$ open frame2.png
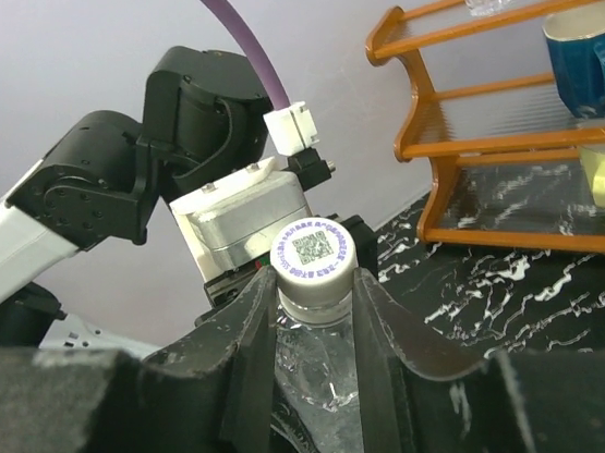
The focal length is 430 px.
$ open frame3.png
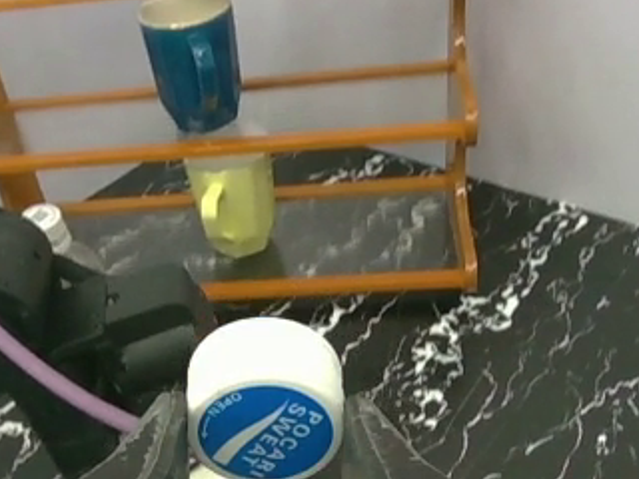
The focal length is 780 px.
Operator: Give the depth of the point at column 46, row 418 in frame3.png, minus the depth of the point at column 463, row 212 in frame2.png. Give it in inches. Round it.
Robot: -10 in.
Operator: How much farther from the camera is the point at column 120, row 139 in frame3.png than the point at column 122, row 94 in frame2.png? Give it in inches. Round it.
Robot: 6 in.
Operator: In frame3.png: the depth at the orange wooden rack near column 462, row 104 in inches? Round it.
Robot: 28 in.
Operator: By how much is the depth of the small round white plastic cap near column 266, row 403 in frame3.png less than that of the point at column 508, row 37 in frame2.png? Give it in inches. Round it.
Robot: 22 in.
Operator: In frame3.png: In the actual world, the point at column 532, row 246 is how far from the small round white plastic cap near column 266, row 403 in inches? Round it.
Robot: 28 in.
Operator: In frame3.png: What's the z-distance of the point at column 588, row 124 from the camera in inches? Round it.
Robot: 32 in.
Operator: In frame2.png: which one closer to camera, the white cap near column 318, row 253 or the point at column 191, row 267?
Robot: The white cap near column 318, row 253.
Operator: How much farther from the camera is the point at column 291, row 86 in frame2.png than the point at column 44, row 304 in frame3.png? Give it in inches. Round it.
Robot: 10 in.
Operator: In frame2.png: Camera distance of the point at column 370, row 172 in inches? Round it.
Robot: 30 in.
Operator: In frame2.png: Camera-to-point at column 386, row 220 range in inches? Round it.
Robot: 31 in.
